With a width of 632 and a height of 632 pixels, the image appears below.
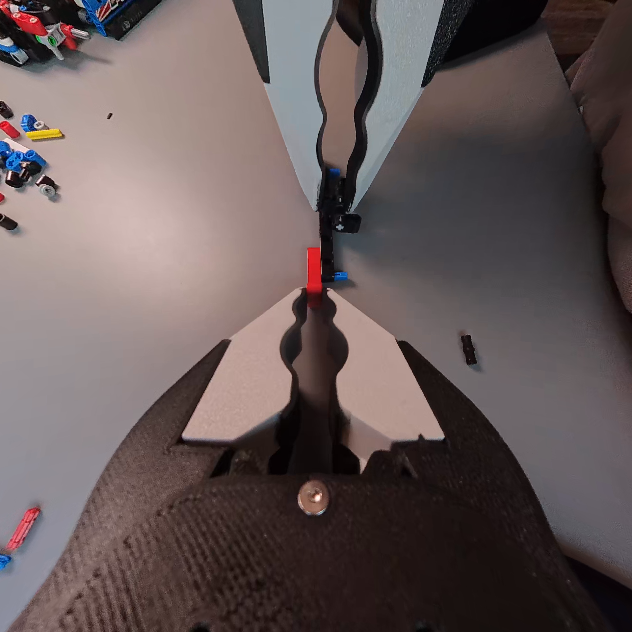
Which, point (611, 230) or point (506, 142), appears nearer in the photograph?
point (611, 230)

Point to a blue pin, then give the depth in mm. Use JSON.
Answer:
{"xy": [341, 274], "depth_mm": 159}

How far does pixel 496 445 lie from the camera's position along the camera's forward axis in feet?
0.207

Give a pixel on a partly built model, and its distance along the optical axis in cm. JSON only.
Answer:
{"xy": [51, 27], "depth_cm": 21.1}

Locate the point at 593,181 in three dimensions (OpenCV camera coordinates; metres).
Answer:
(0.197, -0.095, 0.188)

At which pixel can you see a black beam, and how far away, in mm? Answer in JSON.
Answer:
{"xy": [327, 251], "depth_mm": 162}

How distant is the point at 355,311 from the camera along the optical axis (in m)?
0.112

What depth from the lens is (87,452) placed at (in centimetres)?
13.4

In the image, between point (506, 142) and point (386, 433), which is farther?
point (506, 142)

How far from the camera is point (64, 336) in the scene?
6.02 inches

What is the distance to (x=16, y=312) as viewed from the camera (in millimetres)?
157

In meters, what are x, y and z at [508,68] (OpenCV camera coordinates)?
(0.164, -0.210, 0.226)

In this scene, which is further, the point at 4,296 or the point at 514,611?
the point at 4,296

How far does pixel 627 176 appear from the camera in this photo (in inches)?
6.22

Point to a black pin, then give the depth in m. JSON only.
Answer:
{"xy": [468, 349], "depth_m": 0.146}

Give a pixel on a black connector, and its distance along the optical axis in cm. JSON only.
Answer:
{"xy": [348, 223], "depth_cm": 15.4}

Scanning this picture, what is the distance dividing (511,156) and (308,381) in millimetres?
220

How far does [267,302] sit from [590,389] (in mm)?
185

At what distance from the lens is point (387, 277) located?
0.165 m

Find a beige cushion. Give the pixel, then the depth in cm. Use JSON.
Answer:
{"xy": [612, 171], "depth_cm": 17.0}

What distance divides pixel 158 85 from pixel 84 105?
6.0cm

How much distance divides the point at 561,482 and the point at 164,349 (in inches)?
8.56

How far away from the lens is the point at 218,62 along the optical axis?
0.229 metres
